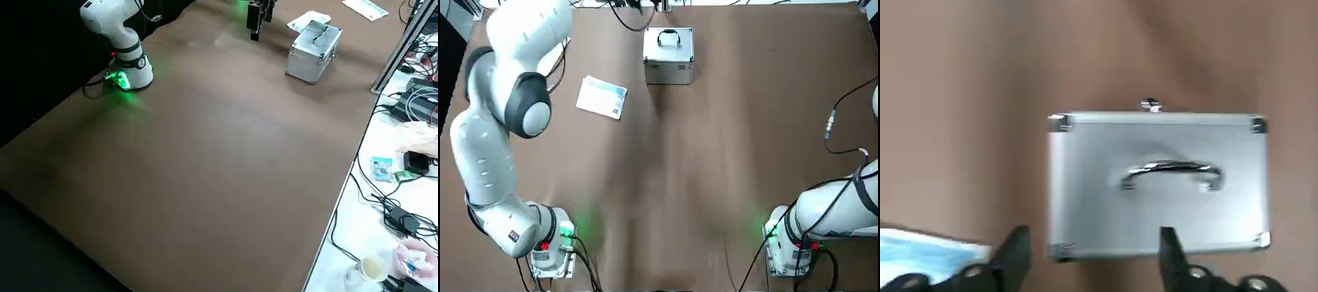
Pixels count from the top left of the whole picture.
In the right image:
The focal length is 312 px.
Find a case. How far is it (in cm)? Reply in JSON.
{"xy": [1087, 181], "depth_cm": 32.3}
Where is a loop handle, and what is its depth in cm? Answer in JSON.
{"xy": [1171, 166], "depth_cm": 32.8}
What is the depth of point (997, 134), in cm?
46.3
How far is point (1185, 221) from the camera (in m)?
0.335
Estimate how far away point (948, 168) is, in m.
0.451
